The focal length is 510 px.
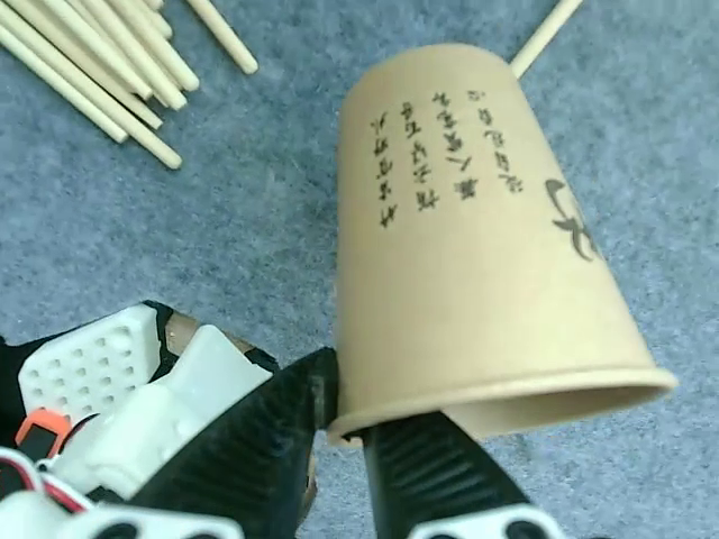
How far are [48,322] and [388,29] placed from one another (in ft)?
0.577

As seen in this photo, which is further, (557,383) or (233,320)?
(233,320)

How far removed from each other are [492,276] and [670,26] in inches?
5.50

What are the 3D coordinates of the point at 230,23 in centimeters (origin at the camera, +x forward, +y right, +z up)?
(17.1, -4.8, 8.3)

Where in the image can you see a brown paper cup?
[472,248]

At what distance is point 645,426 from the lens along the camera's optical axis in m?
0.237

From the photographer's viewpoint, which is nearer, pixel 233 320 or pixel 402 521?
pixel 402 521

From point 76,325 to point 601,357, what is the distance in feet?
0.658

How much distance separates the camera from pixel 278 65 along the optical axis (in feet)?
0.579

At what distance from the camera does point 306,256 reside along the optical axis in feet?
0.666

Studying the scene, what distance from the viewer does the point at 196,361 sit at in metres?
0.182

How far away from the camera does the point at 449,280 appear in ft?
0.319

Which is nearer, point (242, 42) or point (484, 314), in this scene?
point (484, 314)

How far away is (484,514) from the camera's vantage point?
0.252 ft

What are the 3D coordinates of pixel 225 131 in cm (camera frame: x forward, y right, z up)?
(18.4, -5.3, 5.0)

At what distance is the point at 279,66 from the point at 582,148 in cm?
11.4

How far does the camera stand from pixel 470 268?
0.318 feet

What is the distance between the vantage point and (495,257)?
9.7 centimetres
